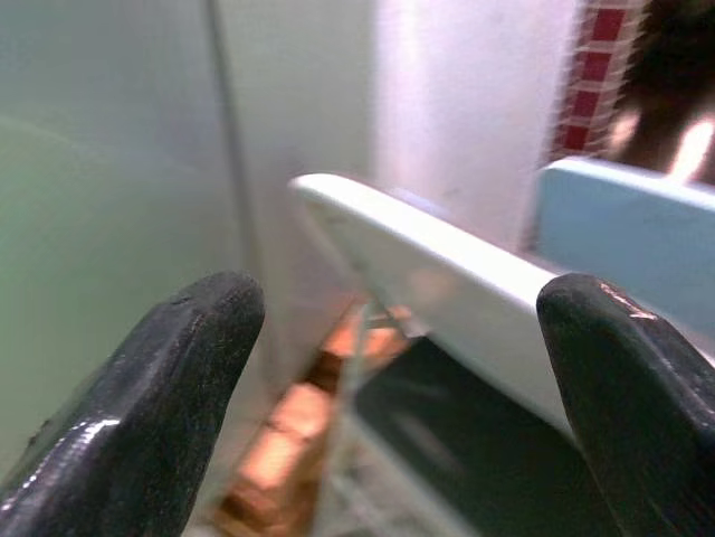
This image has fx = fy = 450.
Input: Which object, pixel (551, 135) or pixel (150, 347), has more distance to the camera?
Output: Pixel (551, 135)
Input: Of pixel (316, 355) and pixel (696, 452), which is a longer way from the camera?
Output: Pixel (316, 355)
Input: what's the real distance pixel (206, 319) to pixel (420, 473)
Output: 48.8 centimeters
Input: Is pixel (206, 319) or is pixel (383, 120) the farther one from the camera?
Output: Pixel (383, 120)
